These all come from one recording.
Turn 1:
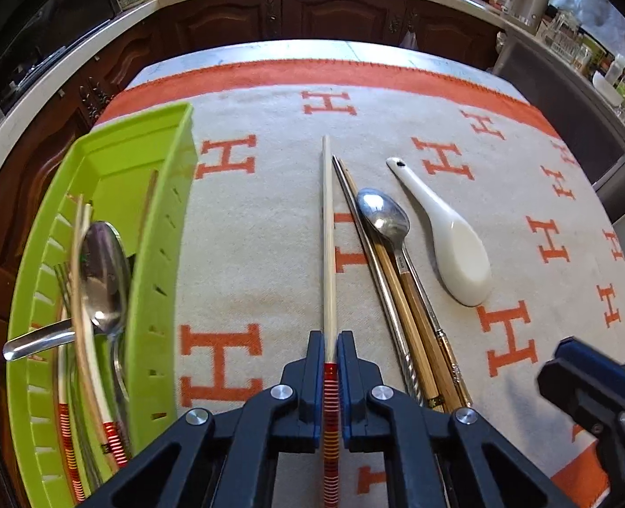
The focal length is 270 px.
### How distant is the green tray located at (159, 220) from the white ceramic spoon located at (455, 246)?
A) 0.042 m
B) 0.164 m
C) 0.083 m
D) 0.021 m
B)

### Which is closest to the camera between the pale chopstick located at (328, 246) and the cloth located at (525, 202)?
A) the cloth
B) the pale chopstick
B)

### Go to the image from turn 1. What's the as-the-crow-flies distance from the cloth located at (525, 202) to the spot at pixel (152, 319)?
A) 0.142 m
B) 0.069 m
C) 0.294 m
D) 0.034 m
C)

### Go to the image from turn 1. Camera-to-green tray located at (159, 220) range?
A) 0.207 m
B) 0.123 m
B)

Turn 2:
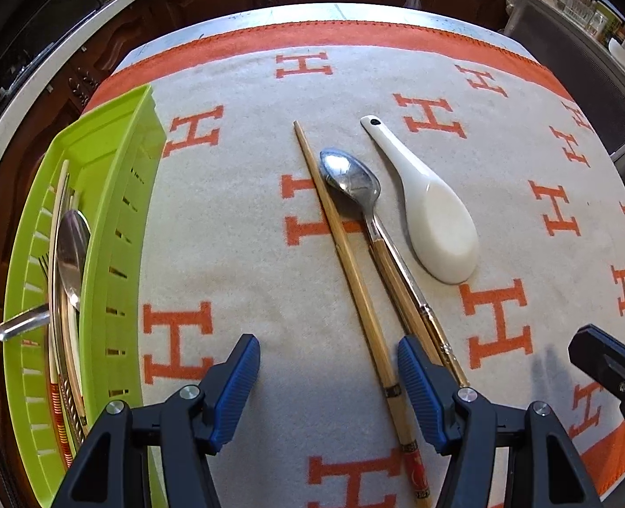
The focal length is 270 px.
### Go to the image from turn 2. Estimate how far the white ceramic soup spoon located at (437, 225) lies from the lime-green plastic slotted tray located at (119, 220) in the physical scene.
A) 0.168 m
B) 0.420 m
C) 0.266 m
A)

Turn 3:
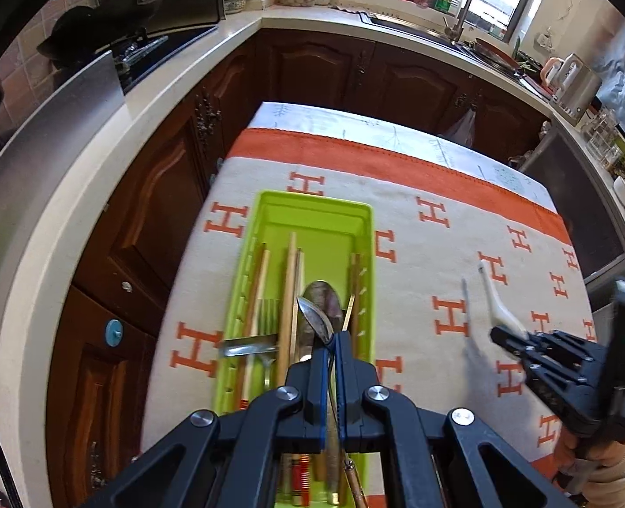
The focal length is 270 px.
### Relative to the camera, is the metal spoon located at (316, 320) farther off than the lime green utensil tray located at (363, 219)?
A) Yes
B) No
B)

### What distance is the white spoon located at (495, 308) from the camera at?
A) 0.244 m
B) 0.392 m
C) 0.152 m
A)

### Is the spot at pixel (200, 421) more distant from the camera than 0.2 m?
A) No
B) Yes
A)

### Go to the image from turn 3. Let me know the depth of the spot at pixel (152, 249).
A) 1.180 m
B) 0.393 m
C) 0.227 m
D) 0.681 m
B)

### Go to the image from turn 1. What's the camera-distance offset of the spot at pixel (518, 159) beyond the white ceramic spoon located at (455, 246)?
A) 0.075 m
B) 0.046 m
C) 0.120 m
A)

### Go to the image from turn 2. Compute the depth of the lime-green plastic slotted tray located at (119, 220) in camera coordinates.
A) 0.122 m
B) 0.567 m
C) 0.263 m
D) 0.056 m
A)

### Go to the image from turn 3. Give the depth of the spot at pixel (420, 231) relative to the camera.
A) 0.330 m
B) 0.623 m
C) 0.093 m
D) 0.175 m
A)

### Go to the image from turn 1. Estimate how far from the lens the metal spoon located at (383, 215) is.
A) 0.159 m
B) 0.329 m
A)

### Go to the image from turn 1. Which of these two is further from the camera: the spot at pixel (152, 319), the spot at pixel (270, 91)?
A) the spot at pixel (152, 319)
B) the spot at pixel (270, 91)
B)

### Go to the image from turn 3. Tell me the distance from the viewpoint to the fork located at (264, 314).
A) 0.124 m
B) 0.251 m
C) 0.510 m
B)

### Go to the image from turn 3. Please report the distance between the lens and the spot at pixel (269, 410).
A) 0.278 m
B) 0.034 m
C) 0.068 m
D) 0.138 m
C)

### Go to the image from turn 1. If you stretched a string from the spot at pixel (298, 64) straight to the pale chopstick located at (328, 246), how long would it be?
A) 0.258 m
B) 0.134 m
A)

